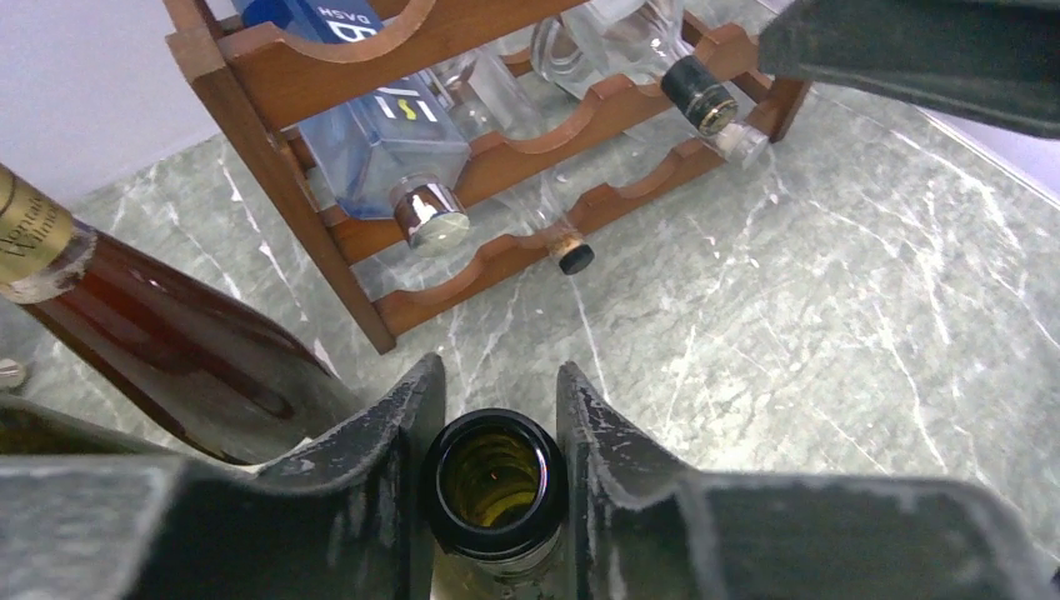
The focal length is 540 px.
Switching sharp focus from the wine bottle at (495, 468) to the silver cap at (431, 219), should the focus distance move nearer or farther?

farther

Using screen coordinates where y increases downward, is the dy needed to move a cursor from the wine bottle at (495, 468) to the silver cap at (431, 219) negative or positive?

negative

